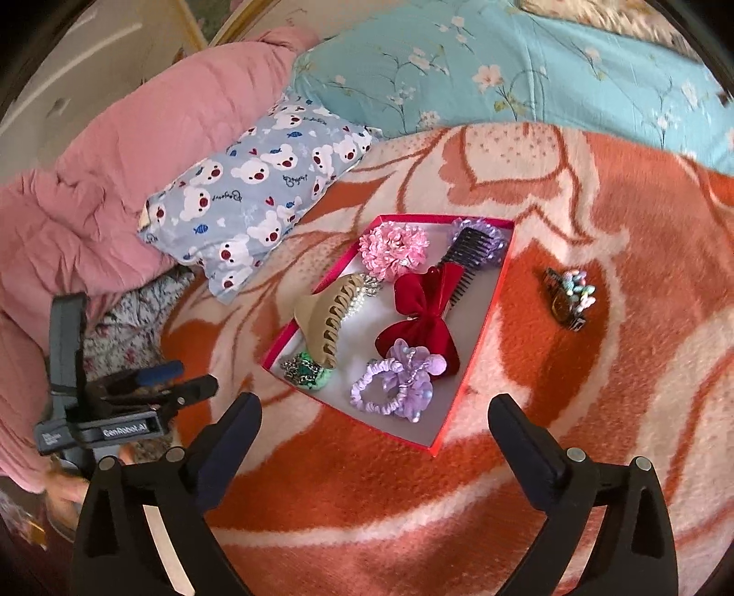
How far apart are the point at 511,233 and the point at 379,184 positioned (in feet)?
1.071

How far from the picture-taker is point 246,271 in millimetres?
506

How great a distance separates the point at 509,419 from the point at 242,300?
18.67 inches

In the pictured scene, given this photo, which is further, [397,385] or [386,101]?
[386,101]

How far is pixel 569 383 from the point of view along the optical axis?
0.198 metres

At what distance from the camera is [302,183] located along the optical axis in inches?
20.96

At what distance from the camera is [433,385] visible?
0.238m

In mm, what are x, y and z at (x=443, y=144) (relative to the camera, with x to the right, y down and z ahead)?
(145, -350, 494)

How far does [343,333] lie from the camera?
32.3 centimetres

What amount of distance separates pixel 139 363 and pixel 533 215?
93.9 cm

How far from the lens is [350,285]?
12.88 inches

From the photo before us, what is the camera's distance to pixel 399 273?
339 mm

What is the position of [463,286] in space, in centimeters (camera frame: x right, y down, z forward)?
(10.0, -3.2, 30.0)

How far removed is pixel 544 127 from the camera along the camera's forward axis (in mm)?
355

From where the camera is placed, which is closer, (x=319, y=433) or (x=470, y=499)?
(x=470, y=499)

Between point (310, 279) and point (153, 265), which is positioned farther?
point (153, 265)

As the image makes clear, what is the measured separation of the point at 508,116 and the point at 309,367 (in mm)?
573

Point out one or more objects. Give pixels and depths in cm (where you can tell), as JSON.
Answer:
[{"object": "small beaded barrette", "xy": [571, 298], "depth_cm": 23.4}, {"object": "shallow red cardboard tray", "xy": [452, 389]}]
